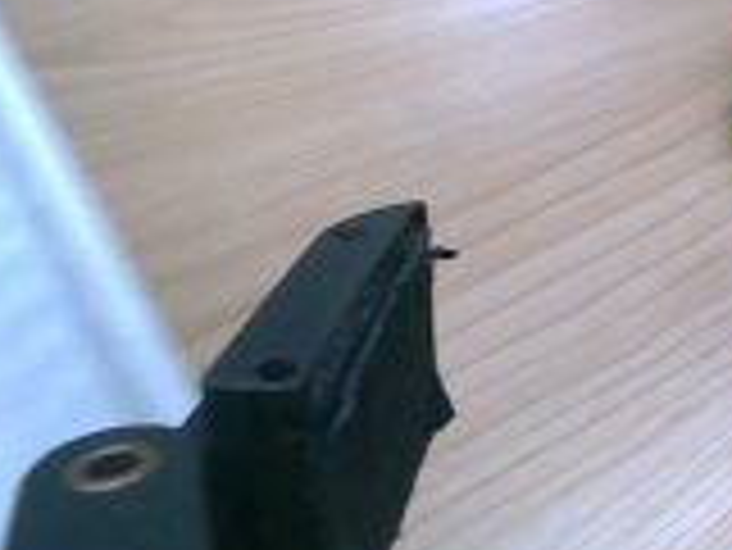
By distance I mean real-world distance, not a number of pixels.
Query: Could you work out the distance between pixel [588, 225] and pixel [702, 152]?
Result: ~4 centimeters.
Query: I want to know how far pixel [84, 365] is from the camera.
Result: ~23 centimeters.
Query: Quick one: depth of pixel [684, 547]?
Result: ~19 centimeters.
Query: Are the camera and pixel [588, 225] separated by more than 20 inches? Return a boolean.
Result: False
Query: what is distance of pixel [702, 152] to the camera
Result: ~26 centimeters.
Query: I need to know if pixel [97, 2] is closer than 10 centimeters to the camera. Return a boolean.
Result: False
